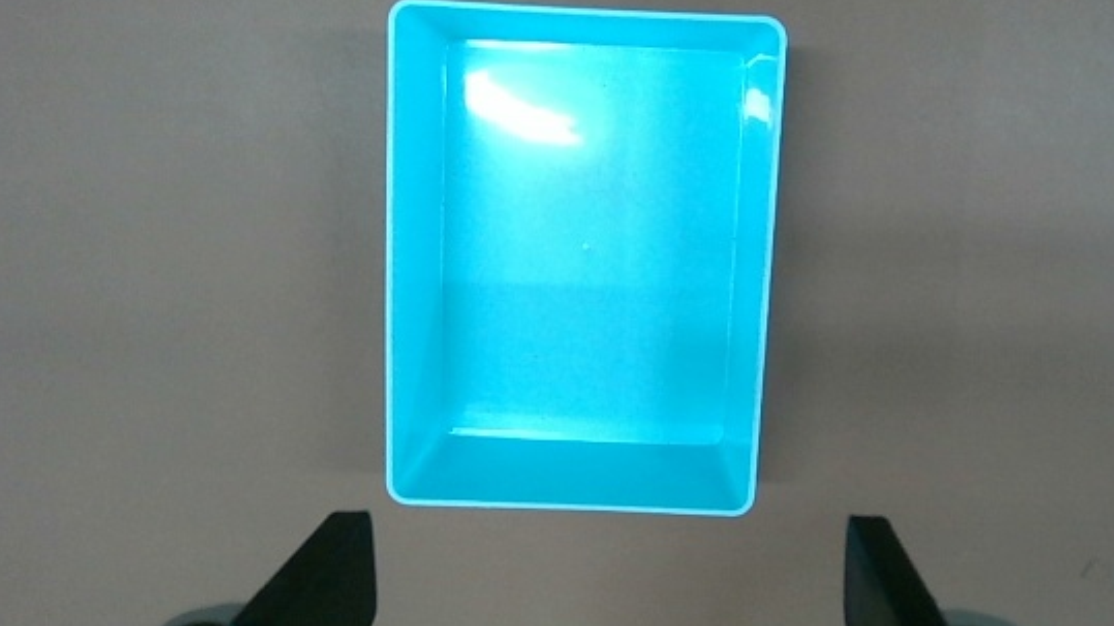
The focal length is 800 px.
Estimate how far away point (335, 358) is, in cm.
60.9
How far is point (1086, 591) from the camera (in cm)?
65.5
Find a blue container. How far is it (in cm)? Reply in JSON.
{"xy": [581, 155], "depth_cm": 59.6}
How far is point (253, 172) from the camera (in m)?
0.588
